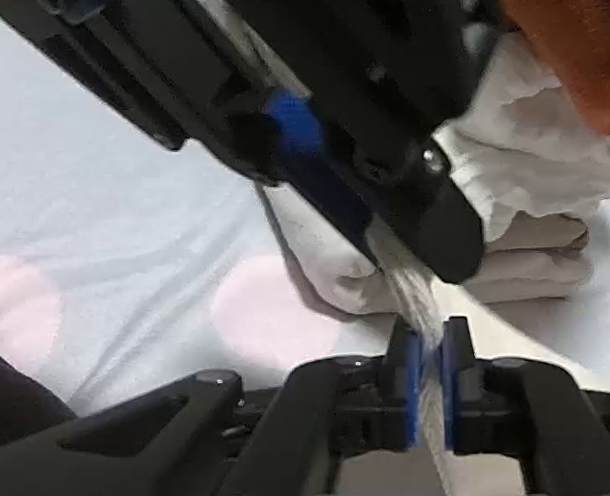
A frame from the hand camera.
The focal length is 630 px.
The point at (103, 353) or the point at (185, 451): which one is farther away from the camera? Answer in a sentence. -> The point at (103, 353) is further.
What's the front-to-back distance from the point at (8, 316) to the point at (218, 275), relative to the camera? Round it. Answer in a sentence. -> My estimate is 7cm.
Kindly provide the distance between the point at (185, 451) and the point at (13, 137). Round it. Tell me briefly. -> Approximately 36cm.
Straight-line distance, the point at (103, 353) to the point at (218, 275)? Round it. Tell me briefly. -> Around 9cm, point to point.
What depth would a depth sensor at the camera report for the point at (97, 295)? Round it. Answer in a sentence. -> It's 33cm away.
please estimate depth for the point at (89, 342)
Round it. Tell me briefly. -> Roughly 31cm.
Estimate the camera's range to the point at (13, 137). Round it. Tell me briefly. -> Looks like 38cm.
What's the distance between the point at (89, 342) and the point at (97, 295)? Round it. Tell me briefly. -> approx 3cm
